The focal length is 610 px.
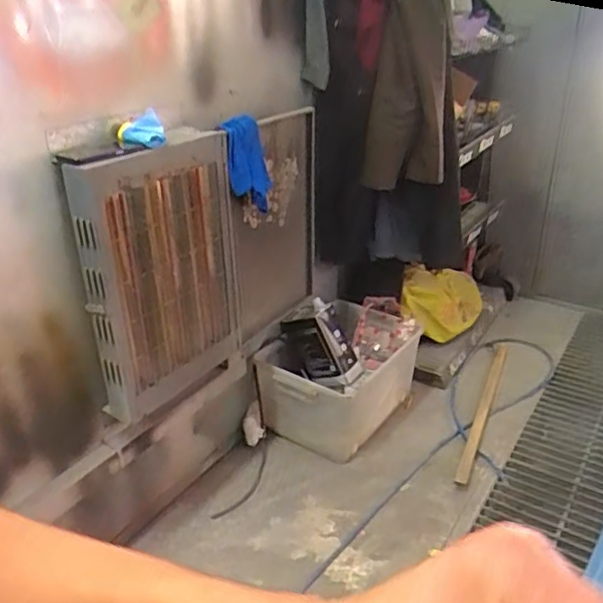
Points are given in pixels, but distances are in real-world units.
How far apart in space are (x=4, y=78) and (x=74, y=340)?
52.9 centimetres

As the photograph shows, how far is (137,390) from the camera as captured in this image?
1471mm

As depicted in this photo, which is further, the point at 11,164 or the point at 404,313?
the point at 404,313

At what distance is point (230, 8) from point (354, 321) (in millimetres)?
1157

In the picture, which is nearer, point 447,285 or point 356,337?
point 356,337

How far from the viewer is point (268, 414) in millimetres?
2122

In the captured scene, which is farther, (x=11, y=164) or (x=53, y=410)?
(x=53, y=410)

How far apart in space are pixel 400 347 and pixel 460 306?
47.2 centimetres

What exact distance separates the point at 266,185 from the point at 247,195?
68mm

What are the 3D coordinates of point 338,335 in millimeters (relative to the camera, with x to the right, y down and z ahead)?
(127, 119, 2126)

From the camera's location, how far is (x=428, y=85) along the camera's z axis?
69.42 inches

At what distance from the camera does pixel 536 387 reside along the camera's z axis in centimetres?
239.1

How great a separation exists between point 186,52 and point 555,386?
199.8cm

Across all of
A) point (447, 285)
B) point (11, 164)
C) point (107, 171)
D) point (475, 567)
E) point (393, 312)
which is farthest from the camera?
point (447, 285)

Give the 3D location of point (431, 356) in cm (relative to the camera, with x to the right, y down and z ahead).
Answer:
(59.4, 25.0, 280.7)

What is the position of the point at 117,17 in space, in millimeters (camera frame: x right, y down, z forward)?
(-377, -581, 1256)

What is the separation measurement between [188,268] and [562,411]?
70.28 inches

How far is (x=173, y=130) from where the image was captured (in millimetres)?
1508

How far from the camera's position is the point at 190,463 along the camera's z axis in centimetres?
196.2

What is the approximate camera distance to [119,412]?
1.460 m

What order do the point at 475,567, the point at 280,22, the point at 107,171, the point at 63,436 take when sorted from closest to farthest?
1. the point at 475,567
2. the point at 107,171
3. the point at 63,436
4. the point at 280,22

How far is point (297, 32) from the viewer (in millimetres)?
1887

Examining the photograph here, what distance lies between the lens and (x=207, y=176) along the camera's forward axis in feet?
4.766
